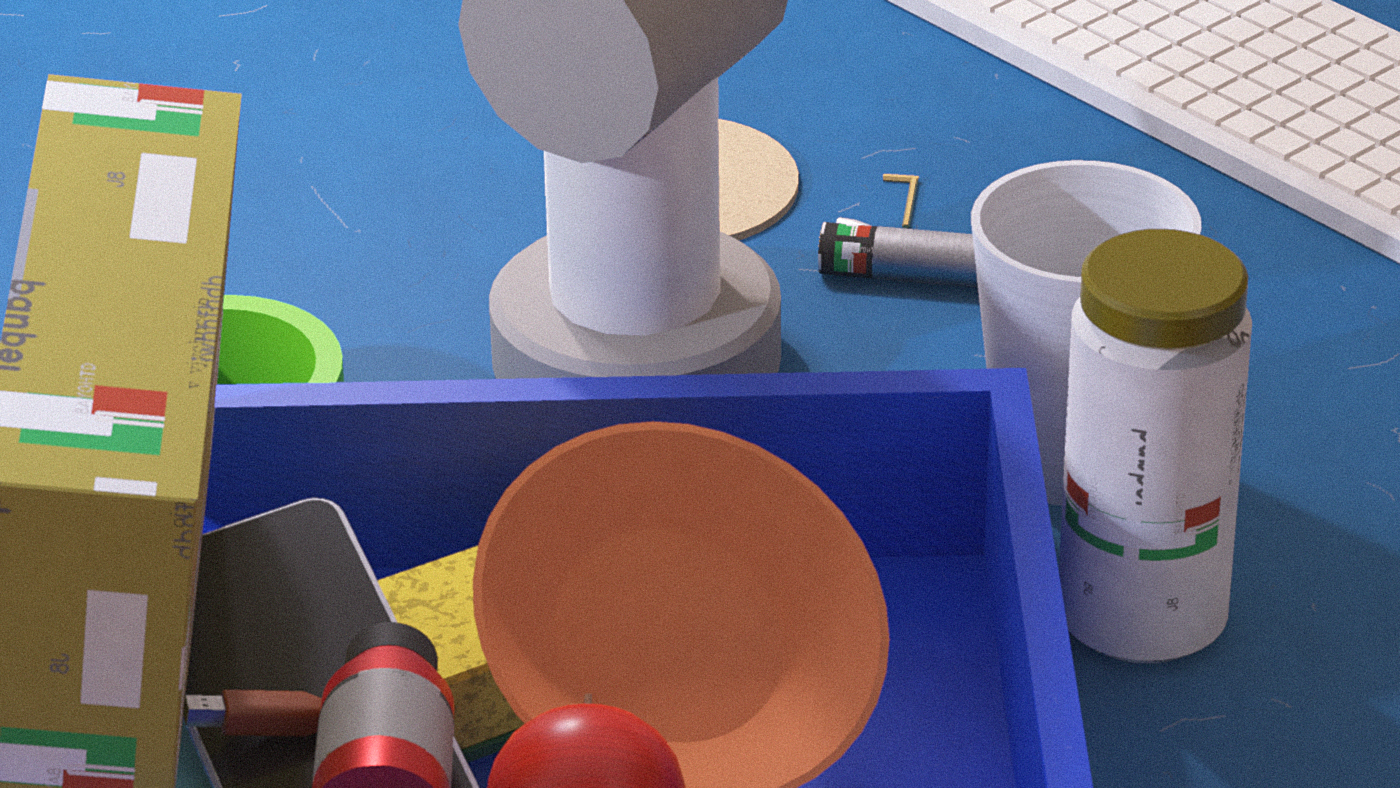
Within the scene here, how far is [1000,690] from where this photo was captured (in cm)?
132.9

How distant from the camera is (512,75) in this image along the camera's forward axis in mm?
1396

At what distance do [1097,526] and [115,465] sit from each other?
37.2 cm

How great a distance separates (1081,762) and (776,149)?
0.50m

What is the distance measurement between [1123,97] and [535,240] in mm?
263

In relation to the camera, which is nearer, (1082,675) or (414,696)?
(414,696)

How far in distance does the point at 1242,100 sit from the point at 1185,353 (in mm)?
383

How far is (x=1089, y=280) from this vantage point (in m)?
1.28

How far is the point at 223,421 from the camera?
4.440 feet

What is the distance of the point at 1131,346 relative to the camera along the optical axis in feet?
4.17

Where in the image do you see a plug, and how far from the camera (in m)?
(255, 712), 1.232 m

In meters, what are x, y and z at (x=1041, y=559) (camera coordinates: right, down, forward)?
(0.112, 0.054, 1.271)

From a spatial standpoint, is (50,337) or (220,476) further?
(220,476)

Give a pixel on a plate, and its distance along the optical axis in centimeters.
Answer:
(685, 601), 128.5 centimeters

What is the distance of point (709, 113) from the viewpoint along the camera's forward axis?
4.669ft

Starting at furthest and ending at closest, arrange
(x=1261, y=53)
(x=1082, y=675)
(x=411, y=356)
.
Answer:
(x=1261, y=53) > (x=411, y=356) > (x=1082, y=675)

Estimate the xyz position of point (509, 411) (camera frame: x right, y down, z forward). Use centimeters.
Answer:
(-6.7, 0.6, 135.3)

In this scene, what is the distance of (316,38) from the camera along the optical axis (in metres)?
1.72

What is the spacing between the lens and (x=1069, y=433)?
1.31 meters
